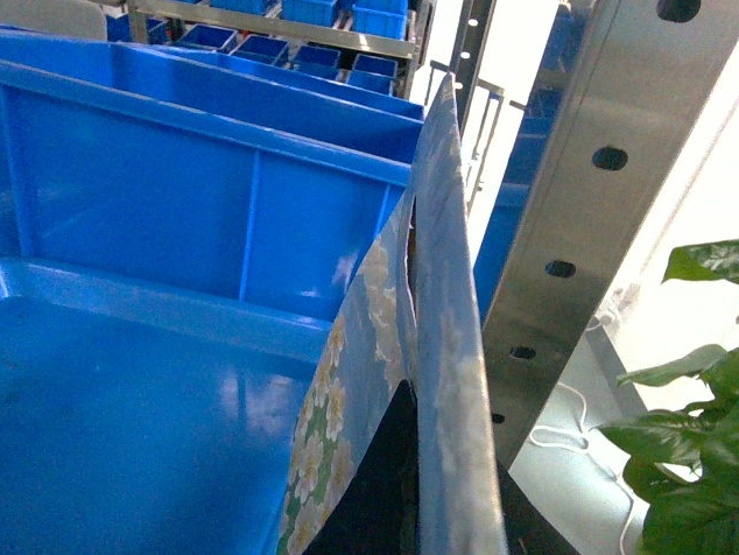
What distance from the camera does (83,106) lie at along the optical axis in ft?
1.107

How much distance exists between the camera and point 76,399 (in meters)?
0.316

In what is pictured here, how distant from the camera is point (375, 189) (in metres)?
0.344

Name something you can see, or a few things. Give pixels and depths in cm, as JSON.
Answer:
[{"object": "tray", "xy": [124, 417], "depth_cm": 30.9}, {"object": "green plant", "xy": [688, 441], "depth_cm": 86.0}, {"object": "steel post", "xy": [577, 196], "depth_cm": 18.1}]

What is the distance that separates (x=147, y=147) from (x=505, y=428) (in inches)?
12.27

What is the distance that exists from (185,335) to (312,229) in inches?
5.56

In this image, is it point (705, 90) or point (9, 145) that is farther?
point (9, 145)

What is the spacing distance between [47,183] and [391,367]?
378 millimetres

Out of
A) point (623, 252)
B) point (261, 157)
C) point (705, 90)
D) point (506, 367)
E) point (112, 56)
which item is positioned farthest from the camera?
point (112, 56)

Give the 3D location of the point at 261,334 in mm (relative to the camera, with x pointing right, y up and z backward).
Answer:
(-89, -47, -388)

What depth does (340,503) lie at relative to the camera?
0.217 ft

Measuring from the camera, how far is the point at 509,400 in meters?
0.244

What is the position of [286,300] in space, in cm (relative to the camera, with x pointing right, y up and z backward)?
(-6.9, -1.9, -39.3)

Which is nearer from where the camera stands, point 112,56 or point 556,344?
point 556,344

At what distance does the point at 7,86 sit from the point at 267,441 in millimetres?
309

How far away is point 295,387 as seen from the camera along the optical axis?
359 millimetres

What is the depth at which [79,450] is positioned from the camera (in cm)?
28.4

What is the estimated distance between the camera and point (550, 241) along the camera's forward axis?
0.192 meters
